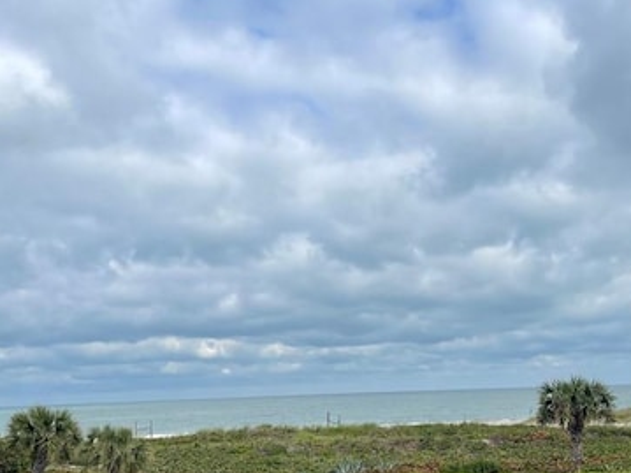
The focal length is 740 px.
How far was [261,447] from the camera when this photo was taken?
34231mm

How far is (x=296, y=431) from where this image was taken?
43.6 metres

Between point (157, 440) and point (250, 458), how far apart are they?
1245cm

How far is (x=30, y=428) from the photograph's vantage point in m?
17.8

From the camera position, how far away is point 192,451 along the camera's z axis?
3390 centimetres

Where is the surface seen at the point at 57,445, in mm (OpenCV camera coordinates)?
(-6233, 5092, 17691)

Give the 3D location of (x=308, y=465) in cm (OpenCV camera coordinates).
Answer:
(-26, 859, 2692)

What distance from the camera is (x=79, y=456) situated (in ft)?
58.8

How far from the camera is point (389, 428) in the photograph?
4496 cm

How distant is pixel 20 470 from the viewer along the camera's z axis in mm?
20773

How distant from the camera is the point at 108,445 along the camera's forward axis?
17853mm

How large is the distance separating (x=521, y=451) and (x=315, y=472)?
11001 millimetres

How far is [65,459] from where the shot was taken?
60.0 ft

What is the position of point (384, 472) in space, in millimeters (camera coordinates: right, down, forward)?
(2224, 7671, 23217)
